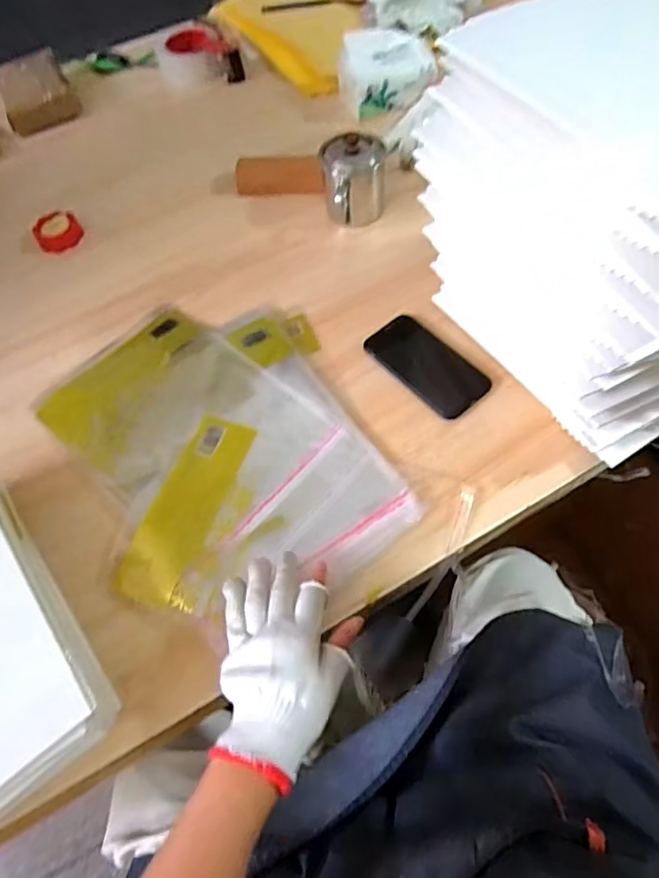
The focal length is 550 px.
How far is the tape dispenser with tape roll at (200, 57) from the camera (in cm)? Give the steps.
Edges: (156, 57), (241, 57)
Actual size ≈ 15.4 cm
Apparent size = 241 - 156 = 85 px
Distance = focal length * actual size / apparent size = 550 * 15.4 / 85 = 99.6 cm
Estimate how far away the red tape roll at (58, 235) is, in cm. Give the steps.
Edges: (36, 243), (79, 222)
Actual size ≈ 7.2 cm
Apparent size = sqrt((79 - 36)^2 + (243 - 222)^2) = 48 px
Distance = focal length * actual size / apparent size = 550 * 7.2 / 48 = 82.5 cm
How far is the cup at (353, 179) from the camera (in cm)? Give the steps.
Edges: (353, 131), (353, 227)
Actual size ≈ 13.2 cm
Apparent size = 227 - 131 = 96 px
Distance = focal length * actual size / apparent size = 550 * 13.2 / 96 = 75.6 cm
